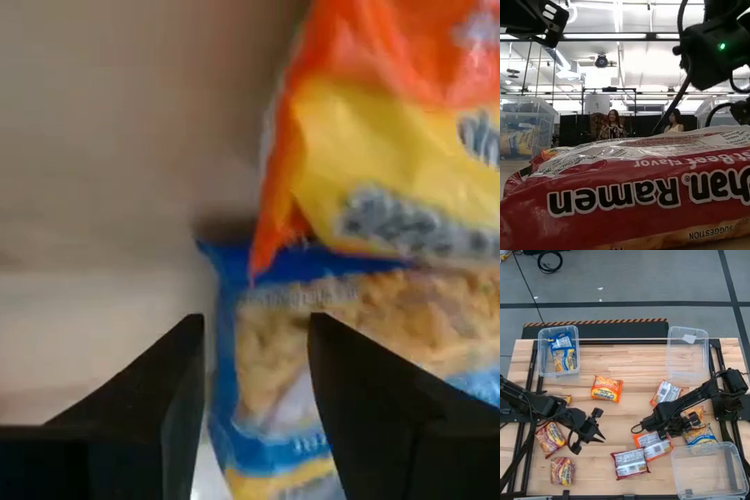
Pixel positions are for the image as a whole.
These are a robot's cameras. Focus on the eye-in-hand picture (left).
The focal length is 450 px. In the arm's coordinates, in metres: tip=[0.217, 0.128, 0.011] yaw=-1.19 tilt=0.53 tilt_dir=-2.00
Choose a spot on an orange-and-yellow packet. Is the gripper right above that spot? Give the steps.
Orange-and-yellow packet: pixel (444, 125)
Where the gripper would land: (253, 314)
Offset right in the picture ~ 0.032 m
Offset up in the picture ~ 0.050 m
Picture right, in the arm's axes = (cos(yaw), sin(yaw)) = (cos(-1.19), sin(-1.19)) = (0.372, -0.928)
Picture up, in the arm's axes = (-sin(yaw), cos(yaw)) = (0.928, 0.372)
Move = offset right * picture right + offset up * picture up = 0.032 * (0.372, -0.928) + 0.050 * (0.928, 0.372) = (0.058, -0.011) m
New position = tip + move = (0.217, 0.128) + (0.058, -0.011) = (0.275, 0.117) m
Length of the move = sqrt(0.058**2 + (-0.011)**2) = 0.059 m
Lined up (within 0.02 m)? 0.059 >= 0.02, so no
